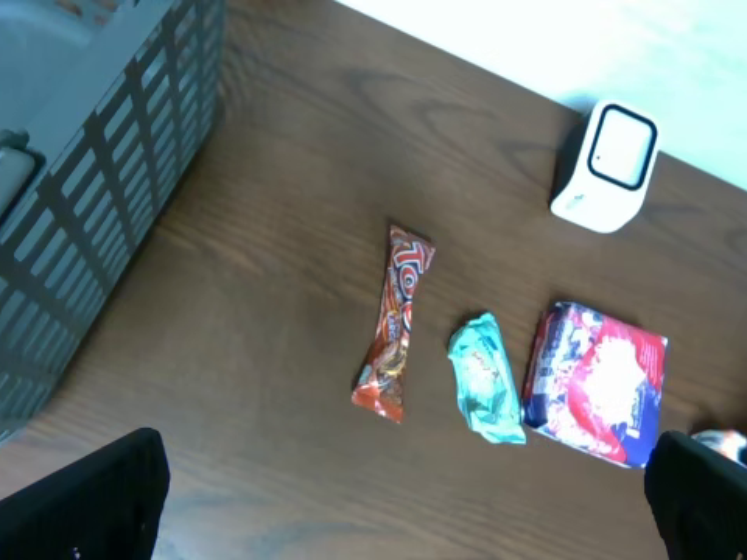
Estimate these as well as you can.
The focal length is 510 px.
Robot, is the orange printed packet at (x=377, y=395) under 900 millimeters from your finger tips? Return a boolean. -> true
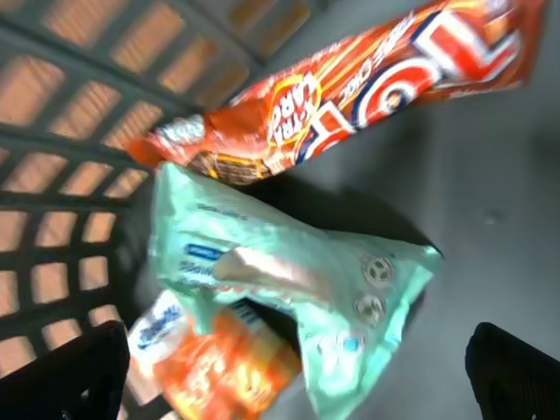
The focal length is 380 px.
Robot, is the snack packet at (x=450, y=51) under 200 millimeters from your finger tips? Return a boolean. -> true
